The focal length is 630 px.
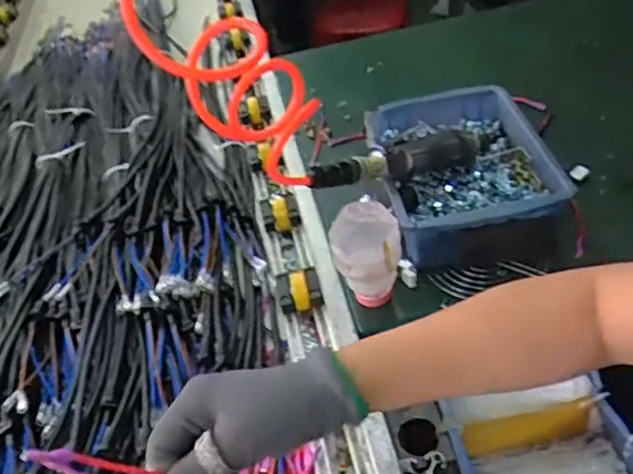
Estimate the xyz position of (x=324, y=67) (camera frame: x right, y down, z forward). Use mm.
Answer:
(13, -292, 1079)

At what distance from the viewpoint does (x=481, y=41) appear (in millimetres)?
1026

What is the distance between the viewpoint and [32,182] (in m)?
1.026

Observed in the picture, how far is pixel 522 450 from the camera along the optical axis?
25.21 inches

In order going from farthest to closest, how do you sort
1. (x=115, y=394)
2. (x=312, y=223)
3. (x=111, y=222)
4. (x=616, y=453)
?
1. (x=111, y=222)
2. (x=312, y=223)
3. (x=115, y=394)
4. (x=616, y=453)

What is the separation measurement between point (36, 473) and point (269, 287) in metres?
0.329

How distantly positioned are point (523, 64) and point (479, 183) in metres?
0.427

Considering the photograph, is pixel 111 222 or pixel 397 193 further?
pixel 111 222

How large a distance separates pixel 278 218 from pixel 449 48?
0.464 meters

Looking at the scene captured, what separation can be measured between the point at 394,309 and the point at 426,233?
0.089 metres

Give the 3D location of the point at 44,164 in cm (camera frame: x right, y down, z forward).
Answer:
(-44.9, -12.0, 104.0)

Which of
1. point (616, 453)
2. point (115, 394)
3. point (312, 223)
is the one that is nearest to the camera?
point (616, 453)

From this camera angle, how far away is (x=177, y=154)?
1.022 m

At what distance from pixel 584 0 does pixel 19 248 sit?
3.125 ft

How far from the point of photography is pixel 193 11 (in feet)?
5.140

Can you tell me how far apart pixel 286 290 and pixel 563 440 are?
33.7 cm

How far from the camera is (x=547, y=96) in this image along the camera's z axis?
1091 mm

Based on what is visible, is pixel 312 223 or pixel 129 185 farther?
pixel 129 185

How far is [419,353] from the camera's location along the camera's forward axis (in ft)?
1.377

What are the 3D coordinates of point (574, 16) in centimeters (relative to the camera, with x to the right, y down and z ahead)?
(40.4, -34.6, 98.2)

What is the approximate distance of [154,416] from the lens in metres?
0.675

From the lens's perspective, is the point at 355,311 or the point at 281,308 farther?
the point at 281,308

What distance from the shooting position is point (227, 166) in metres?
1.006
